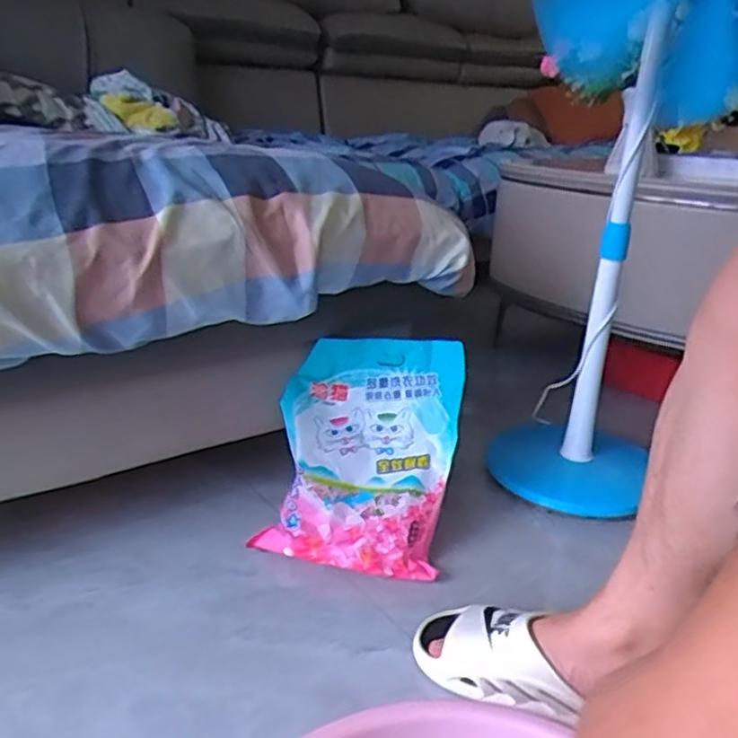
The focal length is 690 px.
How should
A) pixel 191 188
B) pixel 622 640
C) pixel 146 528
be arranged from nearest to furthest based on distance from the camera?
pixel 622 640 → pixel 191 188 → pixel 146 528

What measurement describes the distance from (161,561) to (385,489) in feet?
1.049

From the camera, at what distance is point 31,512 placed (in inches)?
38.81

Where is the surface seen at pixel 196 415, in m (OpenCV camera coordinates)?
(-0.236, 0.063, 0.935)

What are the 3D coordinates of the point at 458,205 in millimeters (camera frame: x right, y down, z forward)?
(296, -543, 2270)

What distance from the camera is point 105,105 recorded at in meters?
1.674

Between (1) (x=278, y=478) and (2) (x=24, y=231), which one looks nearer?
(2) (x=24, y=231)

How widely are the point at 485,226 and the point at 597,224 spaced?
847 millimetres

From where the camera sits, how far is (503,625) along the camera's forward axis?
72.6 cm

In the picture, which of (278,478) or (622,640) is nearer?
(622,640)

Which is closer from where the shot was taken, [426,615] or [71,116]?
[426,615]

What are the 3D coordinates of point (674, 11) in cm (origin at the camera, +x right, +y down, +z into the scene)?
(41.3, -48.4, 92.7)

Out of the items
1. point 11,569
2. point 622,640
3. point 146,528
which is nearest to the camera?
point 622,640

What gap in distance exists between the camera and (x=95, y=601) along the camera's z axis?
0.855 m

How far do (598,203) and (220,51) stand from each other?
1787 millimetres

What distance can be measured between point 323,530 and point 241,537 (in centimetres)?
14.0

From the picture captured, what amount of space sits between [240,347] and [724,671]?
0.709m

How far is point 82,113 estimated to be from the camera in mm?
1652

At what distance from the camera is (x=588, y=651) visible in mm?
656

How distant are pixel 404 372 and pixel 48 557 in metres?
0.548

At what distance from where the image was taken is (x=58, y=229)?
0.685m

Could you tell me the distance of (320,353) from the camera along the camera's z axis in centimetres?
101.0

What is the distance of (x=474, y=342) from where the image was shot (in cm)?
194.6
